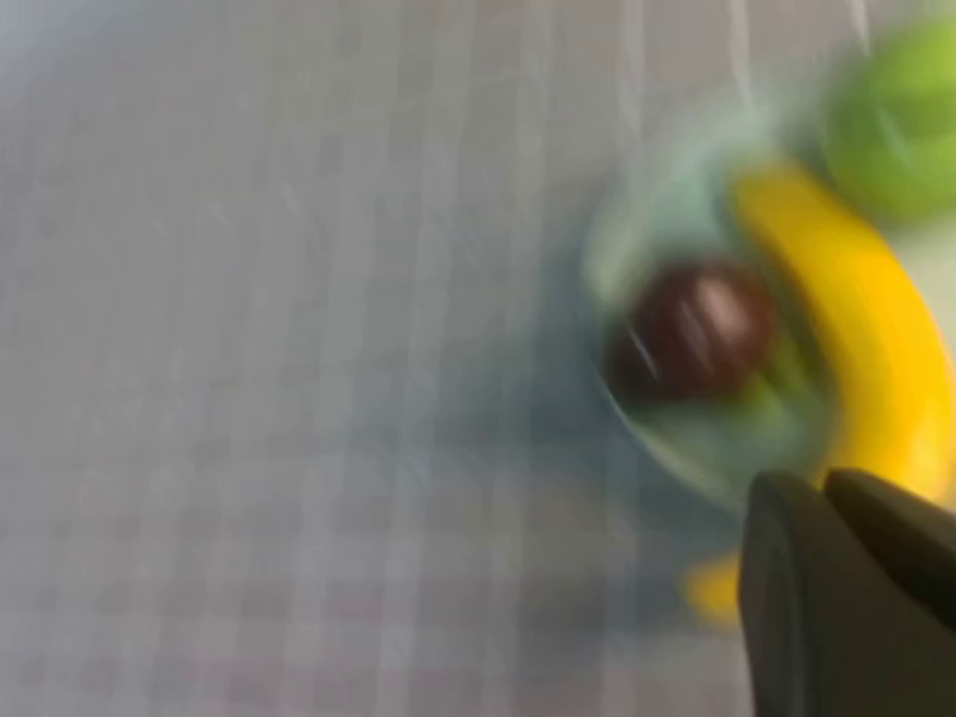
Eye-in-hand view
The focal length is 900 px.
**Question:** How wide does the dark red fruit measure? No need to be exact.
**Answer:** 0.06 m

